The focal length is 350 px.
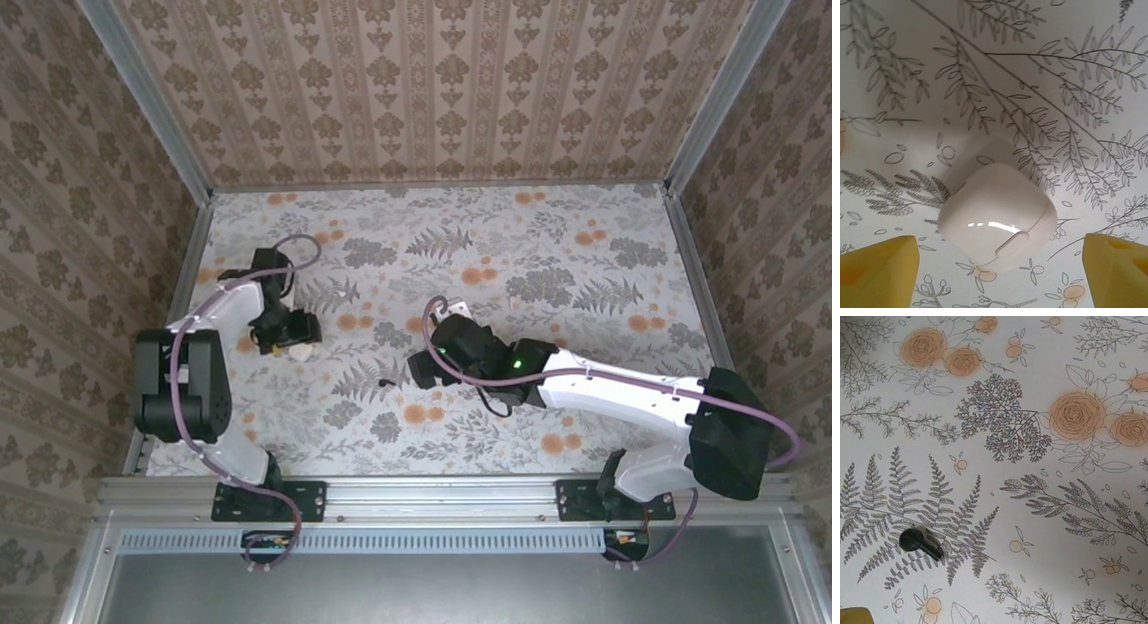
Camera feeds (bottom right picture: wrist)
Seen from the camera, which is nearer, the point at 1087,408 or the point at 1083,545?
the point at 1083,545

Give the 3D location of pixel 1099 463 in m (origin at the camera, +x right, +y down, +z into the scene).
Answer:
(0.074, -0.005, 0.234)

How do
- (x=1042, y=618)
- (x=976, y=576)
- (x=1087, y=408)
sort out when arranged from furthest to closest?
(x=1087, y=408) → (x=976, y=576) → (x=1042, y=618)

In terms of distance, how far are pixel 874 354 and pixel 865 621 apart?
27.5cm

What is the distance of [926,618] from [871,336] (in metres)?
0.245

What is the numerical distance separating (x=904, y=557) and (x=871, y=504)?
0.050m

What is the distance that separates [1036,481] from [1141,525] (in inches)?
3.03

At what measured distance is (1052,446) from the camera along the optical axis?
0.811 ft

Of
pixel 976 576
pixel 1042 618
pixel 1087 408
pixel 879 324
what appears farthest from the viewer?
pixel 879 324

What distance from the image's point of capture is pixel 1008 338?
290 mm

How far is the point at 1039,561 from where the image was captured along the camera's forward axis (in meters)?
0.222

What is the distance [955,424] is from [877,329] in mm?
128

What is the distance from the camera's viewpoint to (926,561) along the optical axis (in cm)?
24.3

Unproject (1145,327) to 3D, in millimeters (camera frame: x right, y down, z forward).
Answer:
(118, -112, 261)

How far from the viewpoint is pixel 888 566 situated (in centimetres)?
24.9

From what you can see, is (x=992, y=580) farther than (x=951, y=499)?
No

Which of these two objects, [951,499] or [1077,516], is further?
[951,499]

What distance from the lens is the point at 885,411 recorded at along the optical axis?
0.971 ft

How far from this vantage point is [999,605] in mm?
219

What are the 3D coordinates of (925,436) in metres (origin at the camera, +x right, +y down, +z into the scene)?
(-0.052, -0.025, 0.278)

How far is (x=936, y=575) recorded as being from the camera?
9.33 inches

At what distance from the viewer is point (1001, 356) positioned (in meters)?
0.285

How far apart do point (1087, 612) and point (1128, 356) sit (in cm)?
18.9
